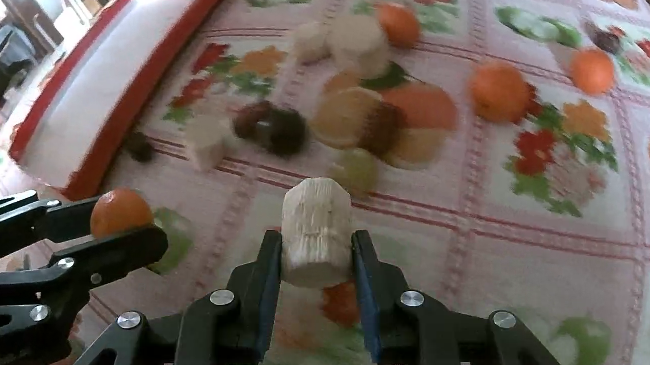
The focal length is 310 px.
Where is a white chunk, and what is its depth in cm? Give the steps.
Pixel: (316, 209)
Opposite edges: (316, 178), (316, 288)
Size in pixels = 288 − 178 = 110 px
Real size ≈ 4.3 cm
Distance from the camera = focal length × real size ÷ size in pixels = 310 × 4.3 ÷ 110 = 12.1 cm
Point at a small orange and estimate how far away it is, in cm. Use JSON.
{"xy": [120, 209], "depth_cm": 11.7}
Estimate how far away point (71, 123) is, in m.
0.254
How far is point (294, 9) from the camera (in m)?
0.256
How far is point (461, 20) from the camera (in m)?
0.212
